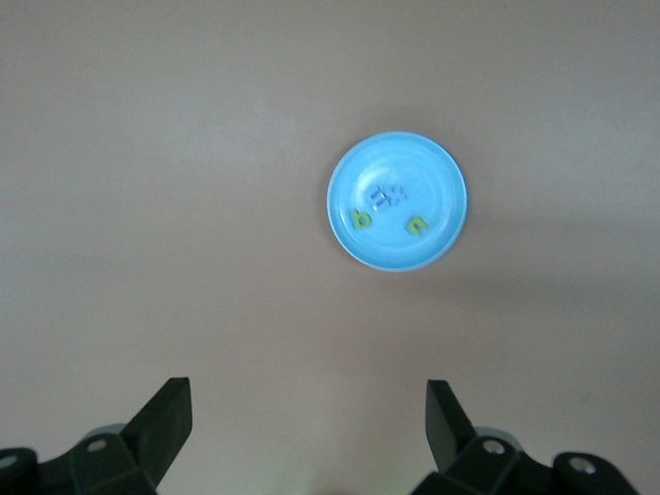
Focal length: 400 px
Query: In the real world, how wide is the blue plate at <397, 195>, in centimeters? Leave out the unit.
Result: 20.0
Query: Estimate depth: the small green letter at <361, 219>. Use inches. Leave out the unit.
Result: 23.8
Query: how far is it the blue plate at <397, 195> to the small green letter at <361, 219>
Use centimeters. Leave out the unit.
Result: 6.4
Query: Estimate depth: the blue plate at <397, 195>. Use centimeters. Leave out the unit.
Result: 59.4
